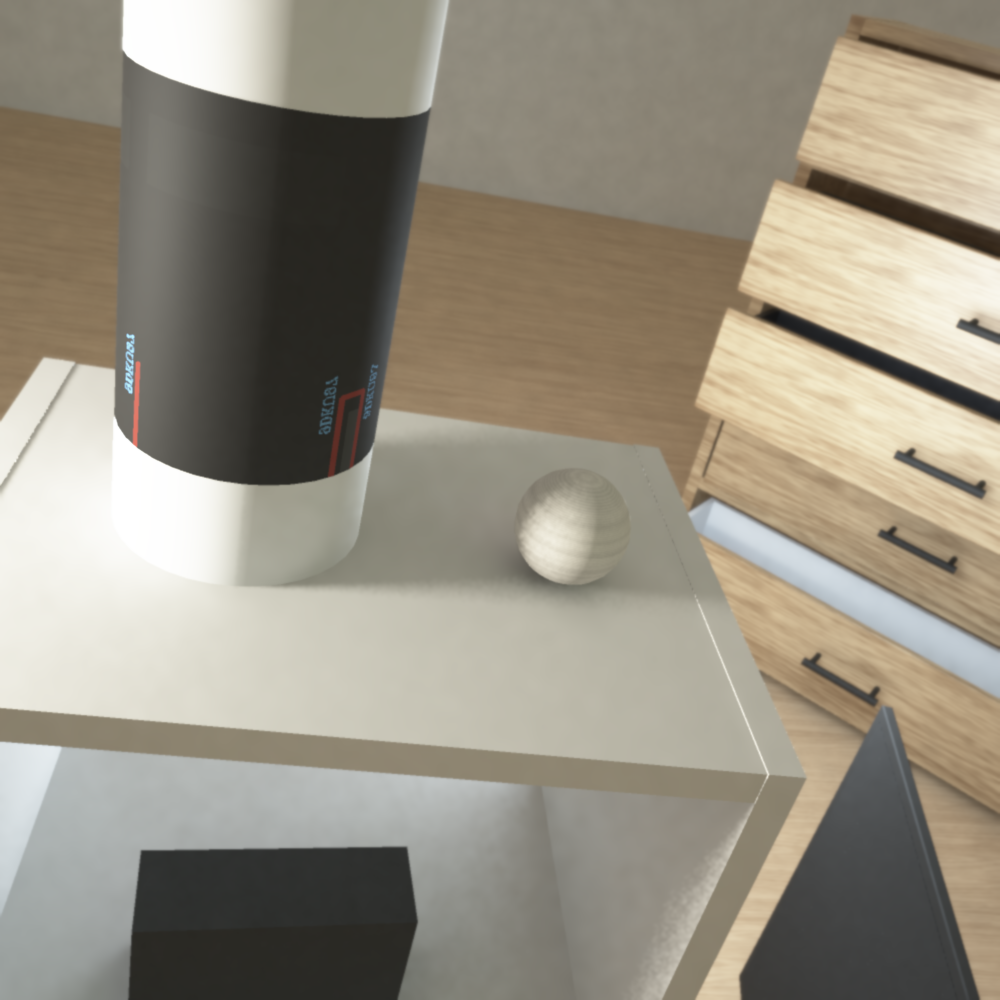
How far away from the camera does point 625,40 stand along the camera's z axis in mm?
3080

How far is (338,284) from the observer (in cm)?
30.3

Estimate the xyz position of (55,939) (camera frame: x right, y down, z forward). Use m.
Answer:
(-0.191, 0.189, 0.450)

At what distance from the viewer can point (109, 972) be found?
1.452 feet

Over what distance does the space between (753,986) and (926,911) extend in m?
0.305

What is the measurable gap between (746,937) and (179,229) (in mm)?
987

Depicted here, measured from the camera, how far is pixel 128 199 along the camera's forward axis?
30.0 centimetres

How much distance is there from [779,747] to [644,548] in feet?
0.363

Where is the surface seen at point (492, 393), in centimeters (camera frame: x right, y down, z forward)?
(-1.5, -20.7, 203.2)

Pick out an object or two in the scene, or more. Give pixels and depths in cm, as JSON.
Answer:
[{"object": "block", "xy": [272, 924], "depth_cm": 41.2}]

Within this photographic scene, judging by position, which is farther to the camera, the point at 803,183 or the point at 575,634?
the point at 803,183

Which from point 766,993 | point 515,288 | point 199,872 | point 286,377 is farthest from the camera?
point 515,288

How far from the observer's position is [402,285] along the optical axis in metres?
2.430

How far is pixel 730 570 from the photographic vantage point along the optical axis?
139.8cm

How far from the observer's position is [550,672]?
1.130 feet

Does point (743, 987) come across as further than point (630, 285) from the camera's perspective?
No

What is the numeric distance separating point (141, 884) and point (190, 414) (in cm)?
20.9

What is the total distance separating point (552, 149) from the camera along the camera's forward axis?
3.224 m
